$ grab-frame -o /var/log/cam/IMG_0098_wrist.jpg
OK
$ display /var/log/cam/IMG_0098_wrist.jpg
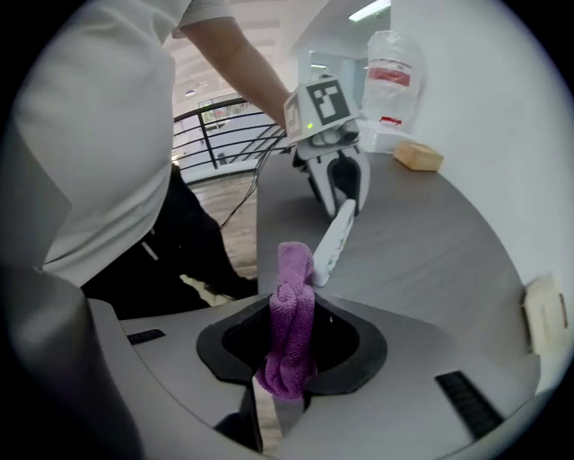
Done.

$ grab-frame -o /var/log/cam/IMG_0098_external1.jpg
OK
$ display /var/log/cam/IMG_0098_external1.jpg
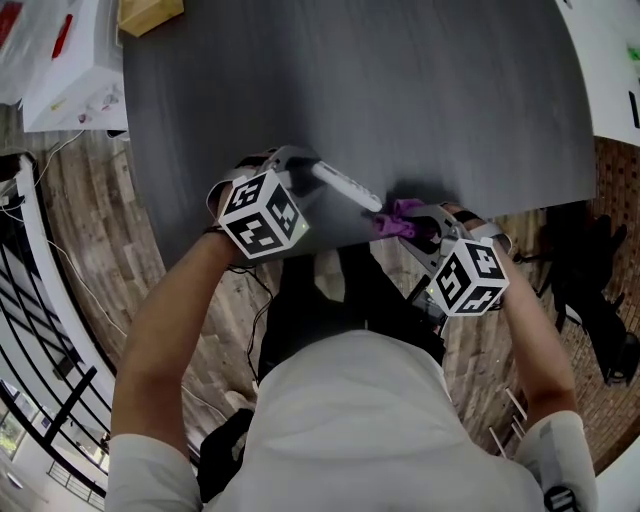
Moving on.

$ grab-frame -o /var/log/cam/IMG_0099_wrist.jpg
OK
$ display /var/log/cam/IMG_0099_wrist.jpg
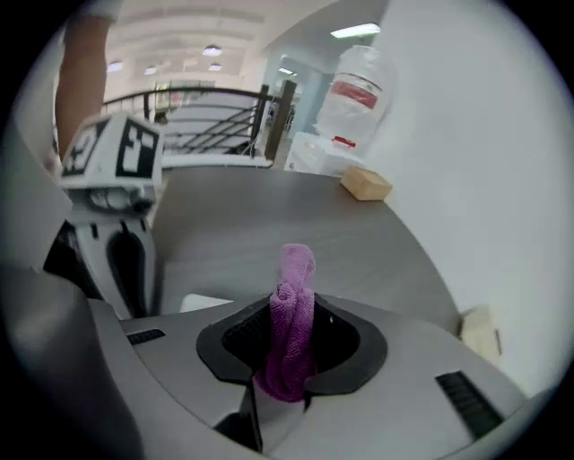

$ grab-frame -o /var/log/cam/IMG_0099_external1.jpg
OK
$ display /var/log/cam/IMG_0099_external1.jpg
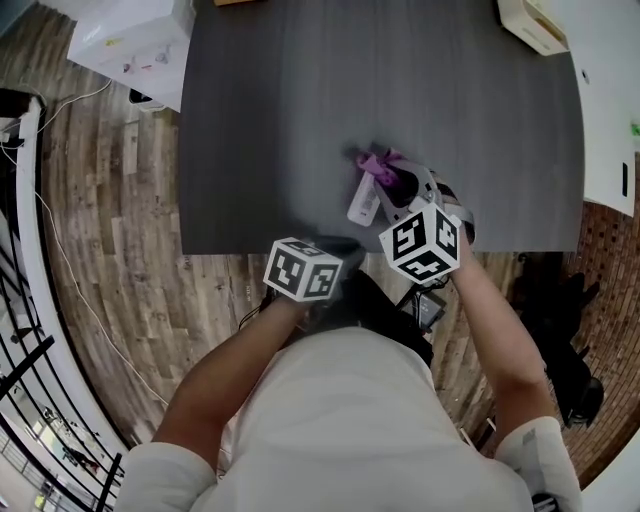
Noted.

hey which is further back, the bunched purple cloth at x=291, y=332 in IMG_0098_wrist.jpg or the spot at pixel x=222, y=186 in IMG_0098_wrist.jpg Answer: the spot at pixel x=222, y=186 in IMG_0098_wrist.jpg
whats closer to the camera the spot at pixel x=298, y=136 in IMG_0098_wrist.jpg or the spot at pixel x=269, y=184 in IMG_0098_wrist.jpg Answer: the spot at pixel x=298, y=136 in IMG_0098_wrist.jpg
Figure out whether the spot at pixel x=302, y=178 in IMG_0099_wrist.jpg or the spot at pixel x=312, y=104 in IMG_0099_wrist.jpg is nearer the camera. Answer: the spot at pixel x=302, y=178 in IMG_0099_wrist.jpg
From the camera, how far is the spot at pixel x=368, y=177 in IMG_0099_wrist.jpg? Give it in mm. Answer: around 429mm
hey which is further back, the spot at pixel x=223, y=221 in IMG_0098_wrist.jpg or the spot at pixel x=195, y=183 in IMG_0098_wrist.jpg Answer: the spot at pixel x=195, y=183 in IMG_0098_wrist.jpg
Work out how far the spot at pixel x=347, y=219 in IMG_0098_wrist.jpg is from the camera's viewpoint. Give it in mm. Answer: around 183mm
